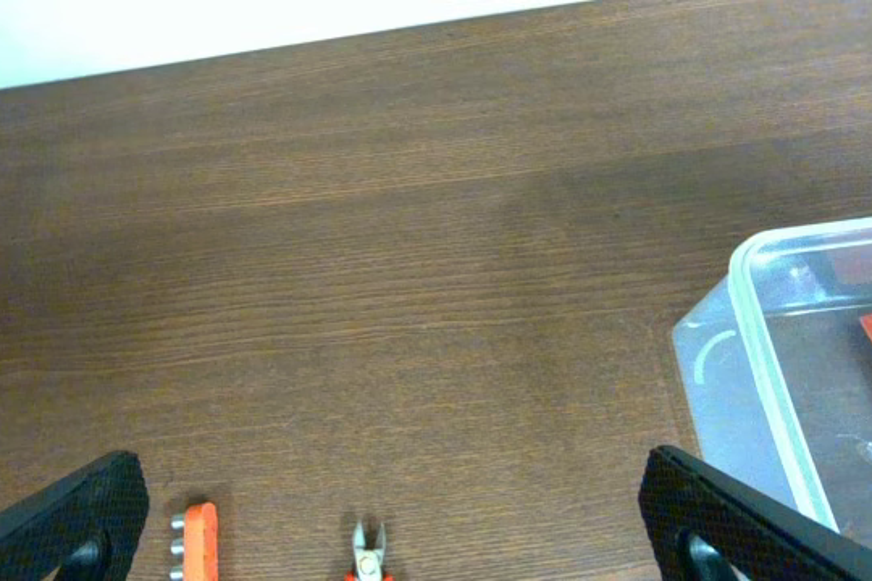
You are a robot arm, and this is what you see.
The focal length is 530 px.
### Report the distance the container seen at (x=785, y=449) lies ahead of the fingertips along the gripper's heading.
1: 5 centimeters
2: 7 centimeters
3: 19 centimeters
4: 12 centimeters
2: 7 centimeters

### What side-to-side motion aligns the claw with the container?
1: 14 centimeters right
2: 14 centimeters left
1: 14 centimeters right

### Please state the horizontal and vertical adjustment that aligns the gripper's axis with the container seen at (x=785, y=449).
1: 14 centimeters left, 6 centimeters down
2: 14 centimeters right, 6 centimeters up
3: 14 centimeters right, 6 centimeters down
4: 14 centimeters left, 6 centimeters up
3: 14 centimeters right, 6 centimeters down

